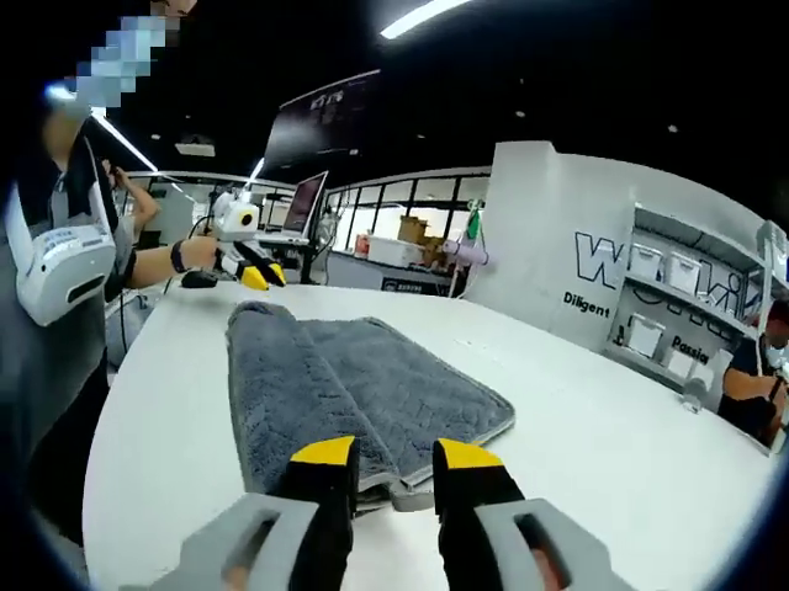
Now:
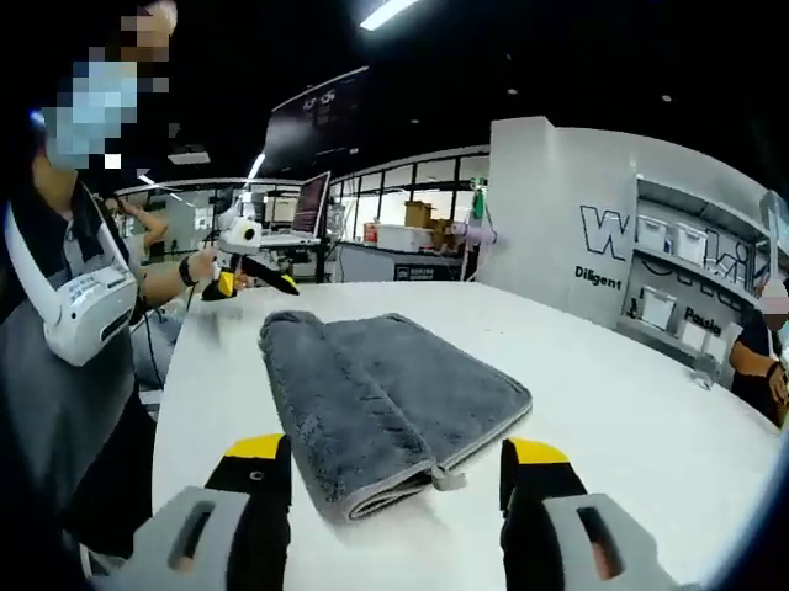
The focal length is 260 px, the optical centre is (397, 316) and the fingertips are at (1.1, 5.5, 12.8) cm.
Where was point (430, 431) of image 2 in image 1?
[396, 440]
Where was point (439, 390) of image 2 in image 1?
[411, 397]
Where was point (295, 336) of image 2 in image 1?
[262, 327]
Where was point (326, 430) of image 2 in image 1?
[273, 424]
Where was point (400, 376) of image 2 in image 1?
[369, 378]
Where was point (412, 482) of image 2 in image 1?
[371, 495]
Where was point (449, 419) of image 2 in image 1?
[419, 428]
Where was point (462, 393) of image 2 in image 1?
[437, 402]
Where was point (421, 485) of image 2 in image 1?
[380, 501]
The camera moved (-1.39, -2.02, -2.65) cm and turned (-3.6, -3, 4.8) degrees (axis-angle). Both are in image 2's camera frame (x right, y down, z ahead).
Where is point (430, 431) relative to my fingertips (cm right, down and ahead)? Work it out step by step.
Match in image 1: (396, 440)
Lens distortion: too large to triangulate
Estimated depth ≈ 21.9 cm
Right of the camera ≈ 3.0 cm
Down from the camera ≈ 10.5 cm
From the fingertips = (right, down, depth) - fingertips = (3.0, 10.5, 21.9) - (1.1, 5.5, 12.8) = (1.9, 5.0, 9.1) cm
Between the fingers? no
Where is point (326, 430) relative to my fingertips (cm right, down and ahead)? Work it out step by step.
Match in image 1: (273, 424)
Lens distortion: too large to triangulate
Estimated depth ≈ 19.0 cm
Right of the camera ≈ -5.8 cm
Down from the camera ≈ 9.2 cm
From the fingertips = (right, down, depth) - fingertips = (-5.8, 9.2, 19.0) - (1.1, 5.5, 12.8) = (-6.9, 3.7, 6.2) cm
Between the fingers? no
